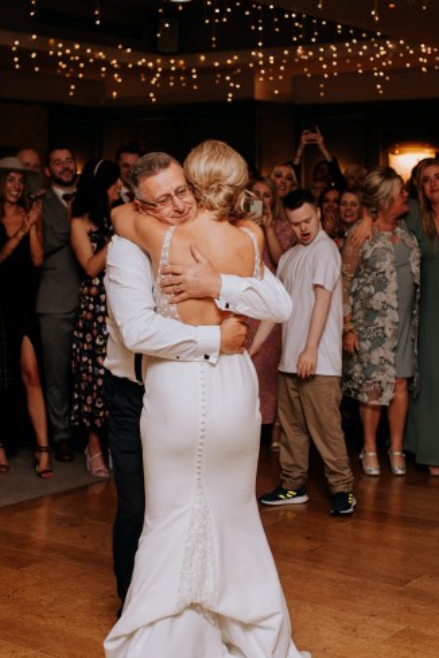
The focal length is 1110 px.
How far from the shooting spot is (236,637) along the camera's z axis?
121 inches

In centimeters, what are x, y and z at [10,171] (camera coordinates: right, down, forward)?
(-104, -79, 554)

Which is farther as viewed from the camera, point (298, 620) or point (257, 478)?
point (257, 478)

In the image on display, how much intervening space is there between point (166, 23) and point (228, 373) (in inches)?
324

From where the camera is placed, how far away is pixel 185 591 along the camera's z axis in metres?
2.91

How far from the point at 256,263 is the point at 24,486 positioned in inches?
105

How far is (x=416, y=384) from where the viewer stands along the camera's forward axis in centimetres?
567

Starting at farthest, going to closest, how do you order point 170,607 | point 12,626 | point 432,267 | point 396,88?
point 396,88, point 432,267, point 12,626, point 170,607

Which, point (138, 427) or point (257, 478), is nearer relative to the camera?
point (138, 427)

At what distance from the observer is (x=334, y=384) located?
4869 millimetres

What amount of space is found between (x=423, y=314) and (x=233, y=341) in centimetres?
289

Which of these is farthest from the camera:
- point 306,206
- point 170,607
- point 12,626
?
point 306,206

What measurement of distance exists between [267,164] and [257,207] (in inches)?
269

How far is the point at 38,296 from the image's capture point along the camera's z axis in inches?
226

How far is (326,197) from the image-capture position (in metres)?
6.44

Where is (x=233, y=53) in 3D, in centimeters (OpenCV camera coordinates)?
(13, -260, 1045)

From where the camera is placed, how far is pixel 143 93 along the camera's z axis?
1199 cm

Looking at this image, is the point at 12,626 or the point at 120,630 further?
the point at 12,626

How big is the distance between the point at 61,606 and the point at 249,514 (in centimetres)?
93

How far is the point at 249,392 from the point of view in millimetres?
3023

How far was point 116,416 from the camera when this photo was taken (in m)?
3.36

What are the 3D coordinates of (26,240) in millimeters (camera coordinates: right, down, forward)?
(-967, -445, 5551)

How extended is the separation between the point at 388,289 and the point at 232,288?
103 inches
